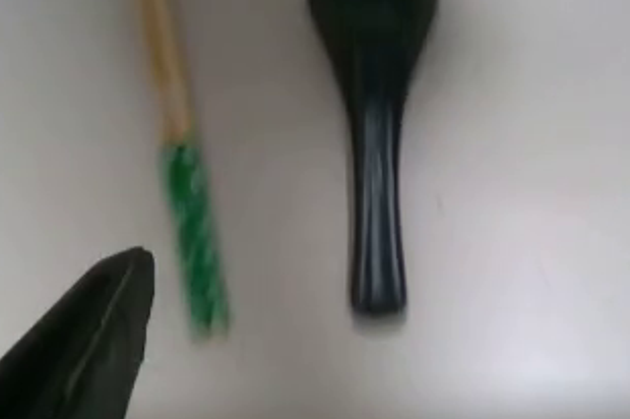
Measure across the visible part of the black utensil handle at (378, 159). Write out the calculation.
Actual size ~ 8.8 cm
Edge pixels: (378, 72), (378, 316)
Size in the image = 316 - 72 = 244 px
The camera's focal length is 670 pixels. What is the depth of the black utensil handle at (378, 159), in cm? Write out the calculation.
Depth = focal length * actual size / size in the image = 670 * 8.8 / 244 = 24.2 cm
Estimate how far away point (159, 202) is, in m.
0.246
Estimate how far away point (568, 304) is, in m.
0.260
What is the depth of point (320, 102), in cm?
24.1
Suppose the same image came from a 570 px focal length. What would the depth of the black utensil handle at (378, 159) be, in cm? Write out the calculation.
Depth = focal length * actual size / size in the image = 570 * 8.8 / 244 = 20.6 cm
